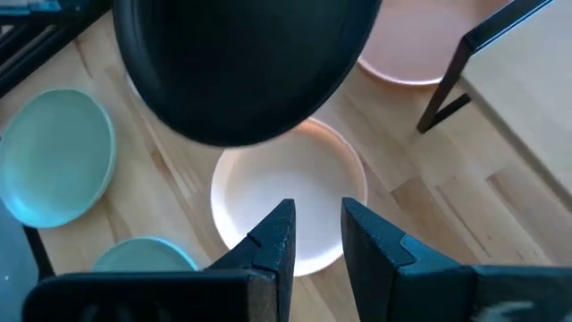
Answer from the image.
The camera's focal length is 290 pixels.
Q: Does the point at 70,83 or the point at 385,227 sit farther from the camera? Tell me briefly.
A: The farther one is the point at 70,83.
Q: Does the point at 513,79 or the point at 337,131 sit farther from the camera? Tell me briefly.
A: The farther one is the point at 337,131.
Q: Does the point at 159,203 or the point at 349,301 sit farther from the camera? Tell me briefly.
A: The farther one is the point at 159,203.
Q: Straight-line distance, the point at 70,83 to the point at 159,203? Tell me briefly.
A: roughly 25.6 cm
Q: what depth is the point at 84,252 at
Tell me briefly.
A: Maybe 40.7 cm.
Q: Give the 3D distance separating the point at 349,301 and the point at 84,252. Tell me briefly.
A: Just about 37.0 cm.
